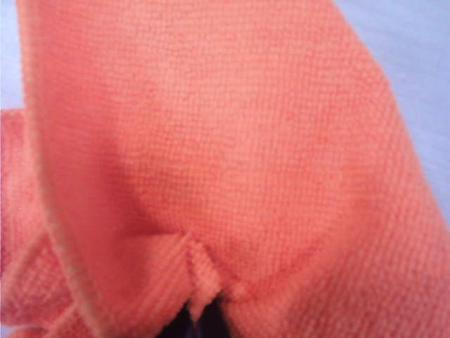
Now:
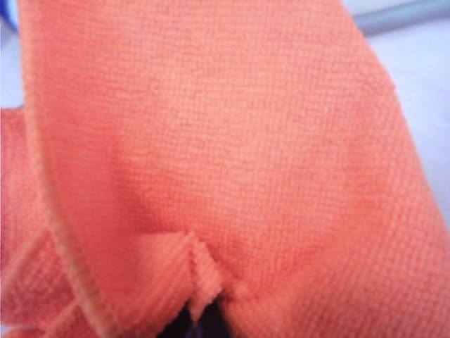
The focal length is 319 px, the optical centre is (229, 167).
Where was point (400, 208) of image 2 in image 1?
moved
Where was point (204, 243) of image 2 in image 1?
moved
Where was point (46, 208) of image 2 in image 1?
moved
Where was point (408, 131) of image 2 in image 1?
moved
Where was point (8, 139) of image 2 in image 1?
moved
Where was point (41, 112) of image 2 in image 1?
moved
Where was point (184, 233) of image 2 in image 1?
moved
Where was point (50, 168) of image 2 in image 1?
moved
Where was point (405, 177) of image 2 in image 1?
moved
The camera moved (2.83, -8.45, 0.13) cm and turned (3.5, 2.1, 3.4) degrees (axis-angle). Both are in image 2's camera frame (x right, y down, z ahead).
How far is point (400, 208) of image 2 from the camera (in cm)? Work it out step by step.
Match in image 1: it moved, so can't triangulate
Estimated depth ≈ 7.6 cm
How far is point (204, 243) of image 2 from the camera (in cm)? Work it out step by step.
Match in image 1: it moved, so can't triangulate
Estimated depth ≈ 8.9 cm
